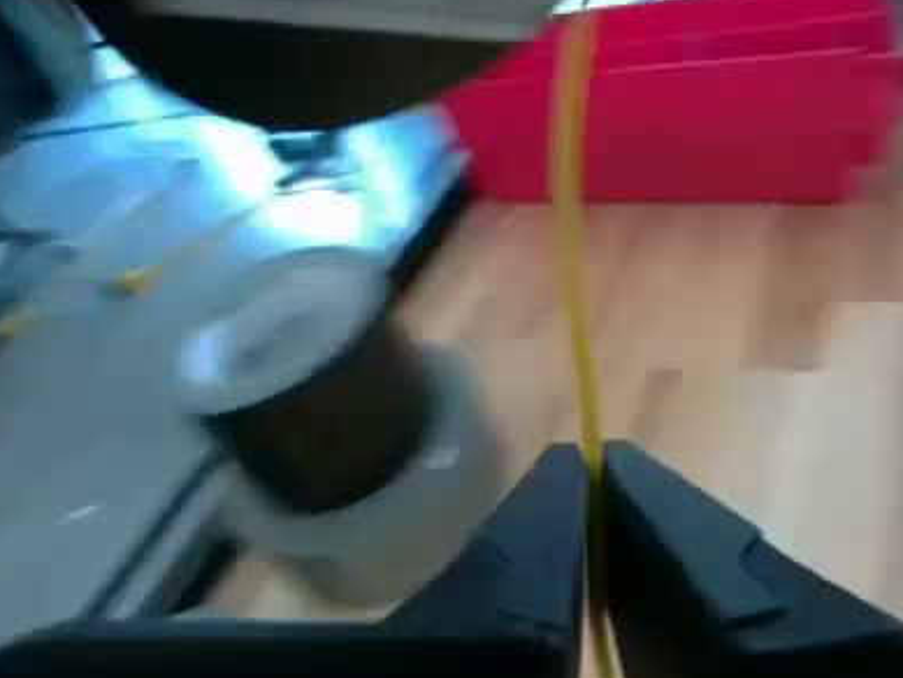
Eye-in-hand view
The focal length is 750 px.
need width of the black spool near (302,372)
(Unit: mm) approximately 90 millimetres
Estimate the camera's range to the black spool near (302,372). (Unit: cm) approximately 29.6 centimetres
